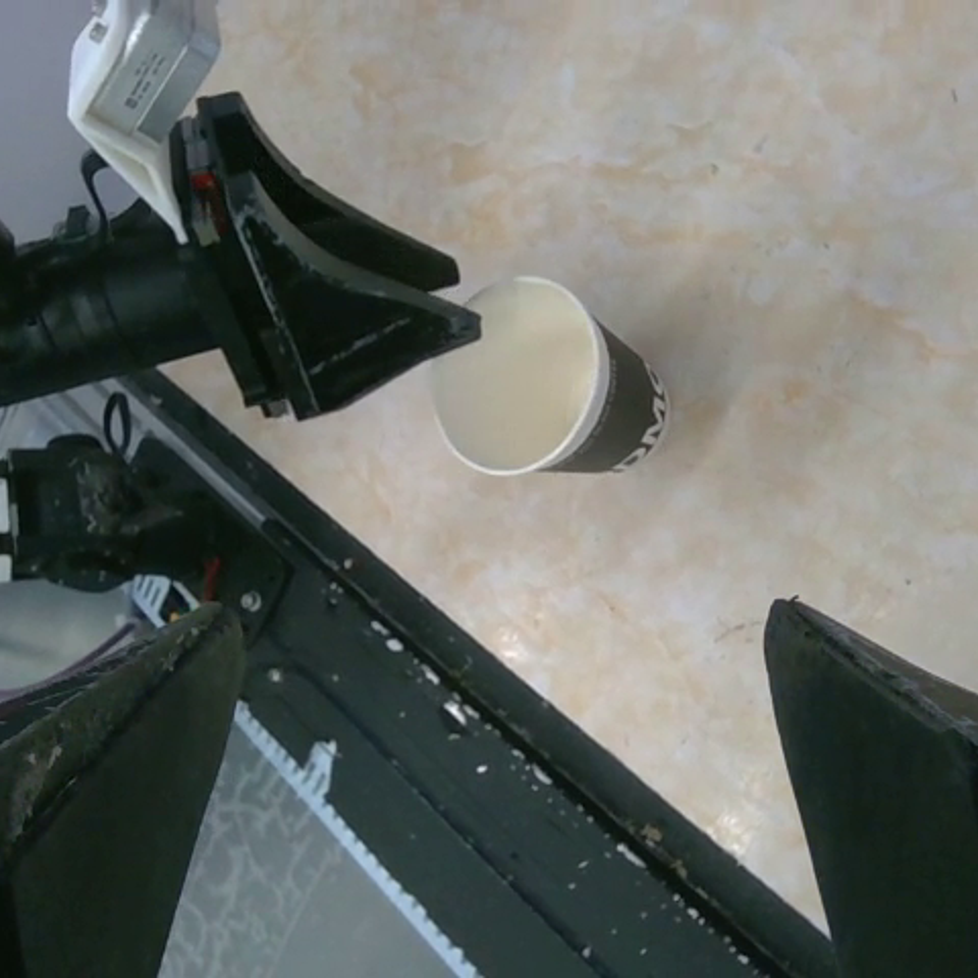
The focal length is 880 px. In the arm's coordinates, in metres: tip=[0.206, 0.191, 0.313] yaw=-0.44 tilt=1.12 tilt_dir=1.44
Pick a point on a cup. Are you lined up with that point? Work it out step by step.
Cup: at (553, 402)
Where the gripper would land if it went straight down: (854, 634)
Error right in the image ~ -0.109 m
Error up in the image ~ 0.103 m
Image right, in the arm's axes = (cos(yaw), sin(yaw)) = (cos(-0.44), sin(-0.44)) = (0.905, -0.426)
Image up, in the arm's axes = (-sin(yaw), cos(yaw)) = (0.426, 0.905)
Move = error right * image right + error up * image up = -0.109 * (0.905, -0.426) + 0.103 * (0.426, 0.905) = (-0.055, 0.140) m
New position = tip + move = (0.206, 0.191) + (-0.055, 0.140) = (0.151, 0.331) m
Length of the move = sqrt((-0.055)**2 + 0.140**2) = 0.150 m
Lined up (within 0.02 m)? 0.150 >= 0.02, so no
